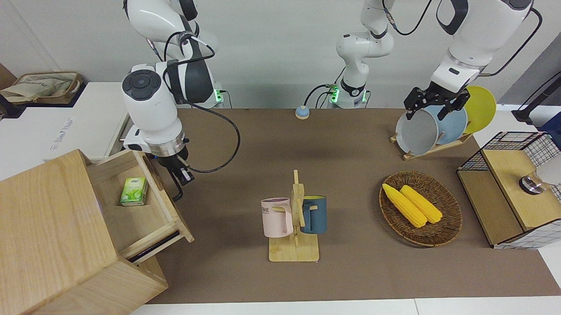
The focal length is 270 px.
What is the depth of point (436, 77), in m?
0.592
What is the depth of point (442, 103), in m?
0.710
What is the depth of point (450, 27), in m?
0.578
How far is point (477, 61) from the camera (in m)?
0.562
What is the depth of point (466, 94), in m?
0.686
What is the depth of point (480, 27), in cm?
51.8
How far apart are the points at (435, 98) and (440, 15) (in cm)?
19.3
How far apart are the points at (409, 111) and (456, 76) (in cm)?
17.9
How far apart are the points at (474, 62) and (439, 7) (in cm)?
15.7
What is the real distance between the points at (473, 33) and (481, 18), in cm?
2.9
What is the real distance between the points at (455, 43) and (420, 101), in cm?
16.6
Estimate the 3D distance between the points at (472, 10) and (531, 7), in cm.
14.6
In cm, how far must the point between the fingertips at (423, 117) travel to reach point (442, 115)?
4.8
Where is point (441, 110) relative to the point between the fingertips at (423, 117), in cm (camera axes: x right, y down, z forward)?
4.4, -1.8, -1.3
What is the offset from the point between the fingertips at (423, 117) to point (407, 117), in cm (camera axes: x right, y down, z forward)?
-5.1, 0.1, -1.2
